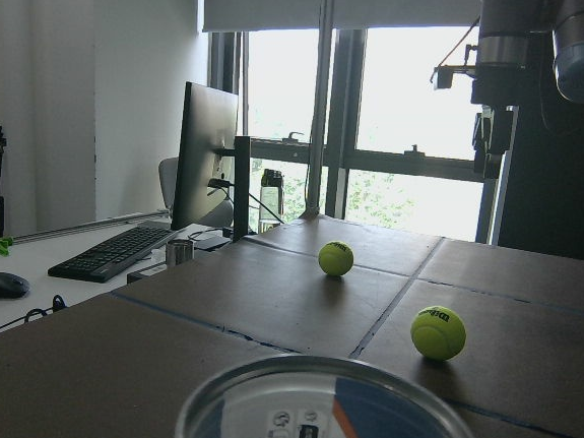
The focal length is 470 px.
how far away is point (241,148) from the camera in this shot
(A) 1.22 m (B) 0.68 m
A

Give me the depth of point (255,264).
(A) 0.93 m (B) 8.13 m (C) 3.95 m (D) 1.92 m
A

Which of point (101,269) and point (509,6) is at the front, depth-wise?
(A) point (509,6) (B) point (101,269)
A

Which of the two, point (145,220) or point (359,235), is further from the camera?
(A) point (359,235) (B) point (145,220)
B

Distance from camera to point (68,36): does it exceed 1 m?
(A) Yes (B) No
A

